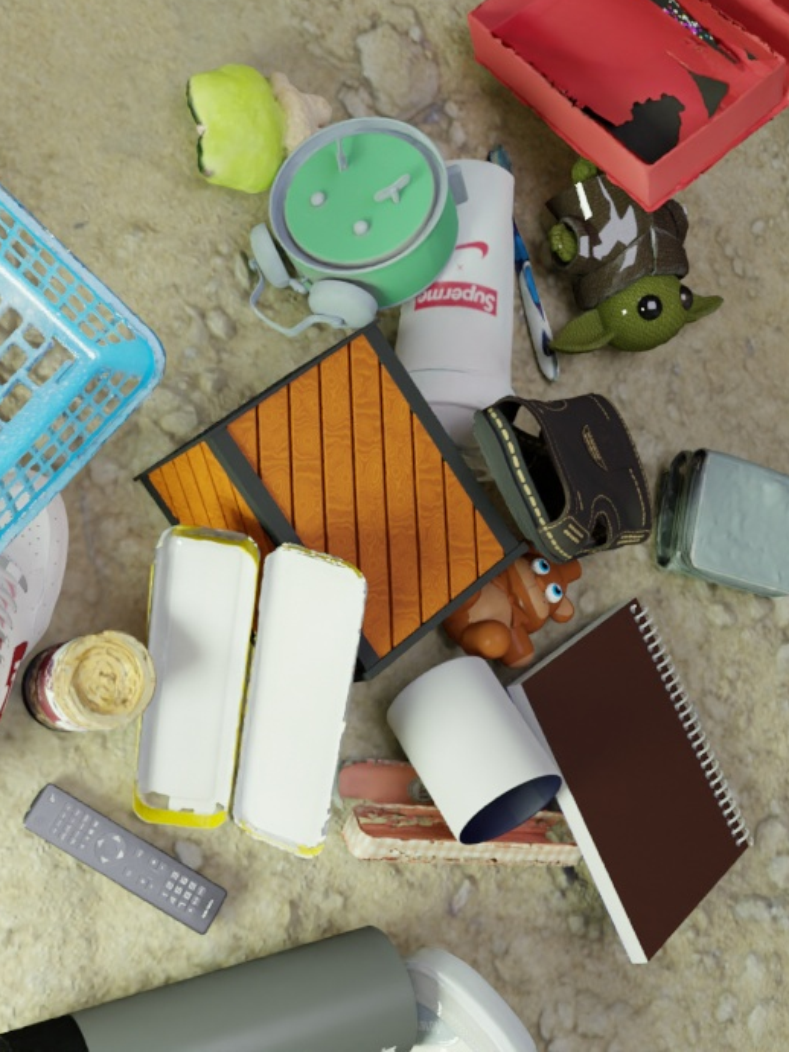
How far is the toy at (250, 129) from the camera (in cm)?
97.5
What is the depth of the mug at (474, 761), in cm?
93.8
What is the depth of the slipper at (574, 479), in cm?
94.6
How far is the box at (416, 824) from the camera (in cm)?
95.9
